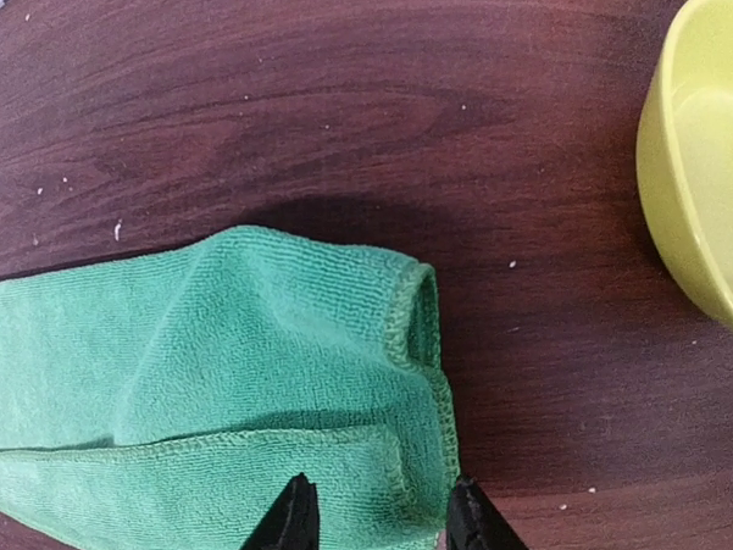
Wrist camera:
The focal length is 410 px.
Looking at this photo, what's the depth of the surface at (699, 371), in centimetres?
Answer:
~11.1 centimetres
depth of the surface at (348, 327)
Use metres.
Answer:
~0.103 metres
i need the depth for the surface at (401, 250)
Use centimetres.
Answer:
~13.1 centimetres
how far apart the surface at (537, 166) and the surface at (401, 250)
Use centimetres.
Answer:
~5.3 centimetres
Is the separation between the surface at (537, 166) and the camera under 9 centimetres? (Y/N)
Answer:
N
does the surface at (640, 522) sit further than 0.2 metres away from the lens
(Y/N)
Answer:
N
